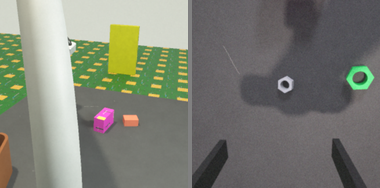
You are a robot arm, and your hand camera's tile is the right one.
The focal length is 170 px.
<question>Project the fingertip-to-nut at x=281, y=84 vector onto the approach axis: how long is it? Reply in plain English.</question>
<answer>The approach-axis offset between the TCP and the nut at x=281, y=84 is 3.8 inches.</answer>
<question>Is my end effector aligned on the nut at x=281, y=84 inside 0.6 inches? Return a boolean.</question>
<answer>false</answer>
